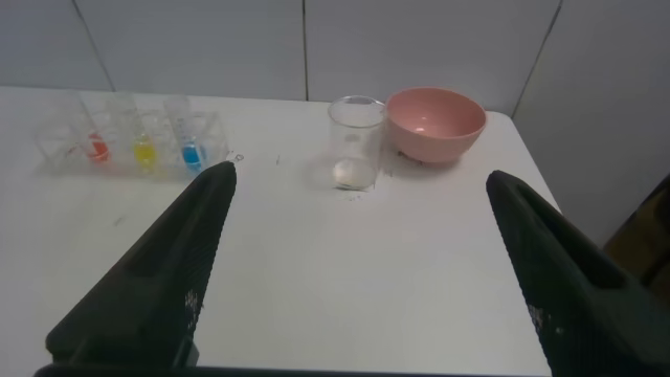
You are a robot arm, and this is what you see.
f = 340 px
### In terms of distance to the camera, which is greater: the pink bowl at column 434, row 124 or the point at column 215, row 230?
the pink bowl at column 434, row 124

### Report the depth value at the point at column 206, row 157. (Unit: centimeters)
48.5 centimeters

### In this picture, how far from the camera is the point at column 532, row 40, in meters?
0.560 meters

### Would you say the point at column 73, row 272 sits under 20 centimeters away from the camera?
nope

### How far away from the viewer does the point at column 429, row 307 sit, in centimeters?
35.4 centimeters

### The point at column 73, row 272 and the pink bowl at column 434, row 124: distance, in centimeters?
54.1 centimeters

